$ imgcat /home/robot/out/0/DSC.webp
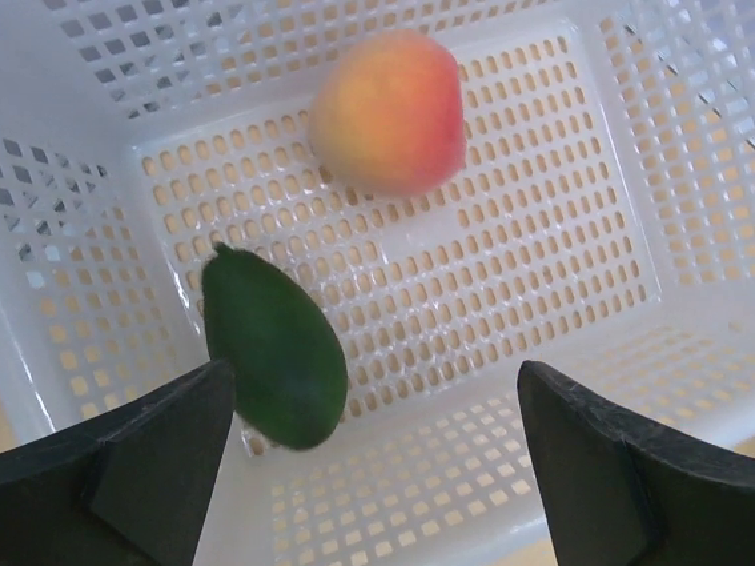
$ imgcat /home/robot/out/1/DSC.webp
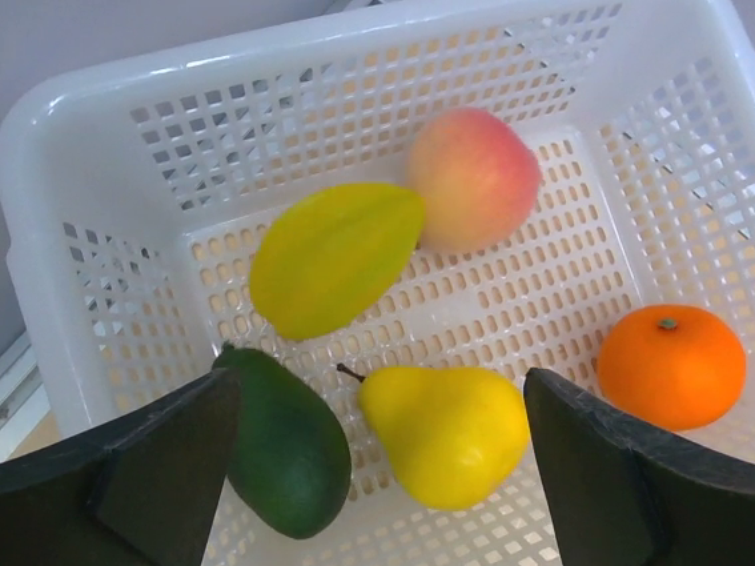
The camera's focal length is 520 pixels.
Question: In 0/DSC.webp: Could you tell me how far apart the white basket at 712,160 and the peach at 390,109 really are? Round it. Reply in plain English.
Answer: The white basket at 712,160 and the peach at 390,109 sit about 17 centimetres from each other.

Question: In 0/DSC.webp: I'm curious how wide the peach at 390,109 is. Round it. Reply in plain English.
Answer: From the image, the width of the peach at 390,109 is estimated at 8 centimetres.

